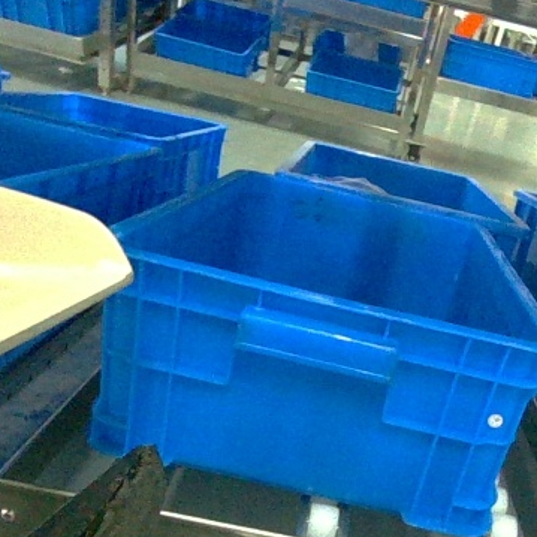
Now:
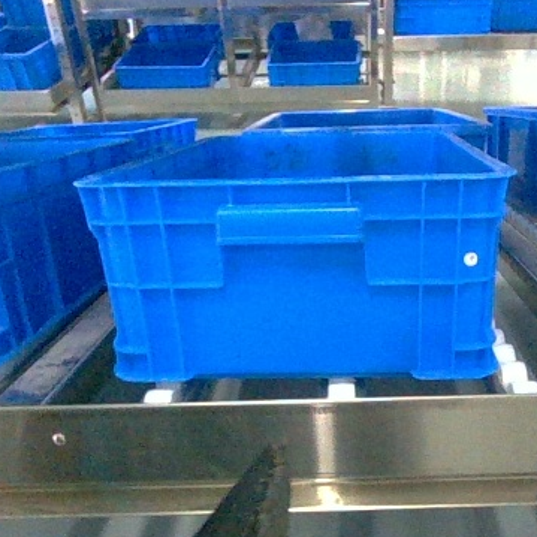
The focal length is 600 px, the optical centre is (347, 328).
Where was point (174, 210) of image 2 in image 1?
[195, 296]
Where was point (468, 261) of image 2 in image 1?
[493, 422]
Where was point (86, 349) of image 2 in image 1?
[61, 399]
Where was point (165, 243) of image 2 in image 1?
[176, 326]
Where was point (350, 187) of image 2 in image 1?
[391, 324]
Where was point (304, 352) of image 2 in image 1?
[295, 468]
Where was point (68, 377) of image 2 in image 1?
[34, 437]
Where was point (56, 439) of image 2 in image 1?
[4, 513]
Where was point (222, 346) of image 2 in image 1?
[209, 441]
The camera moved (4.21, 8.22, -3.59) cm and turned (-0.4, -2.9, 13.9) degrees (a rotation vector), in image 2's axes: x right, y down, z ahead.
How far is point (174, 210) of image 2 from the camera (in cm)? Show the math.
Match in image 1: (195, 296)
Lens distortion: small
With the camera's turn undone = (195, 296) rotated by (0.4, 2.9, -13.9) degrees = (223, 326)
Disparity in y = 326 − 210 = 116 px
Pixels from centre = 326 − 328 = -2 px
Depth = (focal length × move down − pixels from centre × move ahead) / disparity = (600 × 8.22 − (-2) × (-3.59)) / 116 = (4932 − 7.18) / 116 = 4924.82 / 116 = 42.5 cm
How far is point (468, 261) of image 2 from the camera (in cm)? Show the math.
Match in image 1: (493, 422)
Lens distortion: small
With the camera's turn undone = (493, 422) rotated by (0.4, 2.9, -13.9) degrees = (543, 377)
Disparity in y = 377 − 261 = 116 px
Pixels from centre = 377 − 328 = 49 px
Depth = (focal length × move down − pixels from centre × move ahead) / disparity = (600 × 8.22 − 49 × (-3.59)) / 116 = (4932 − (-175.91)) / 116 = 5107.91 / 116 = 44.0 cm
